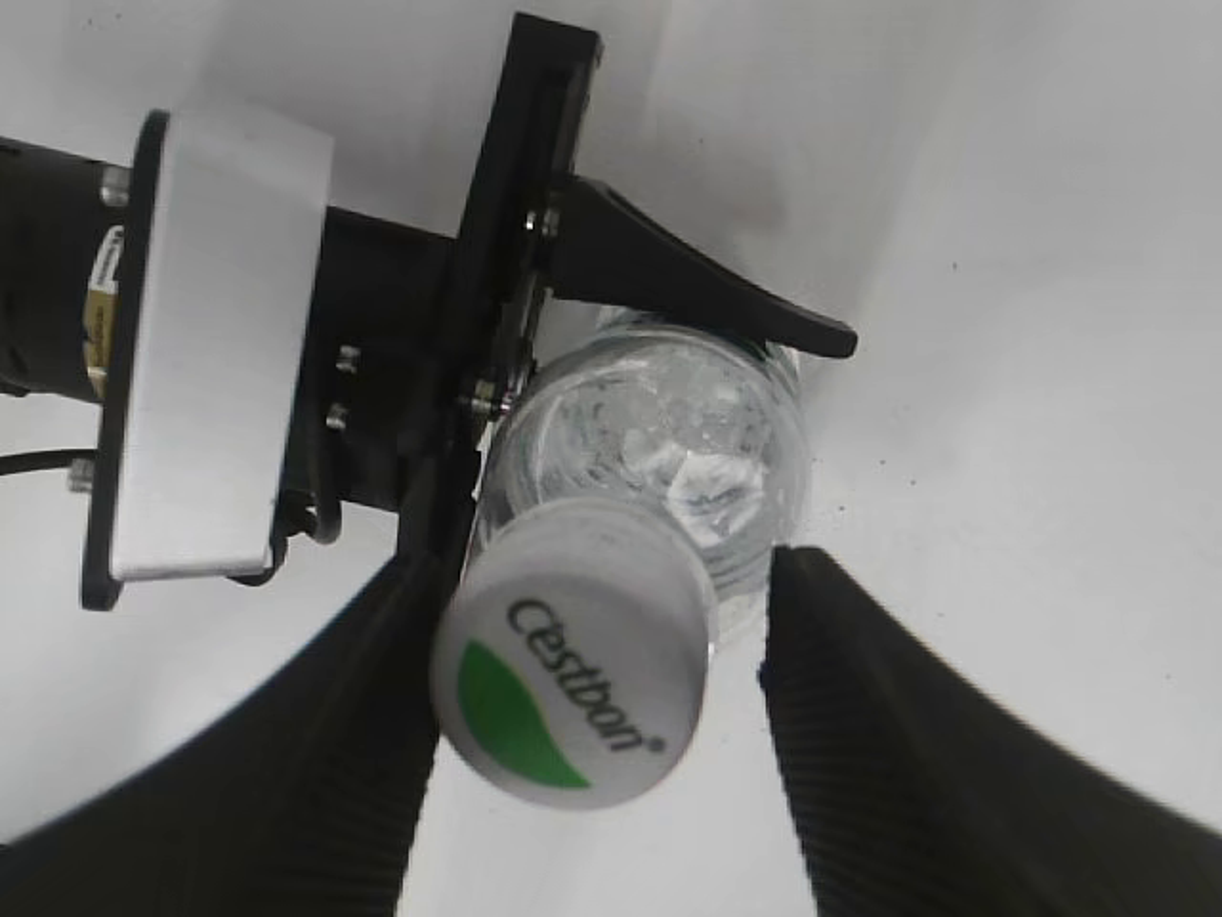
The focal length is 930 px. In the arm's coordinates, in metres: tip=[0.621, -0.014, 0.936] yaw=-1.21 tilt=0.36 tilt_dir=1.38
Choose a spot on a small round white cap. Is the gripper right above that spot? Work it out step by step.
Small round white cap: pixel (573, 671)
Where the gripper would land: (708, 466)
Error right in the picture ≈ 0.011 m (as if seen from straight overhead; perspective puts the point's pixel left of the landing spot)
Error up in the picture ≈ 0.018 m (as if seen from straight overhead; perspective puts the point's pixel below the landing spot)
Picture right, in the arm's axes = (cos(yaw), sin(yaw)) = (cos(-1.21), sin(-1.21)) = (0.353, -0.936)
Picture up, in the arm's axes = (-sin(yaw), cos(yaw)) = (0.936, 0.353)
Move = error right × picture right + error up × picture up = 0.011 × (0.353, -0.936) + 0.018 × (0.936, 0.353) = (0.021, -0.004) m
Target = tip + move = (0.621, -0.014) + (0.021, -0.004) = (0.642, -0.018) m
Distance to move = √(0.021² + (-0.004)²) = 0.021 m
Lined up (within 0.02 m)? 0.021 ≥ 0.02, so no
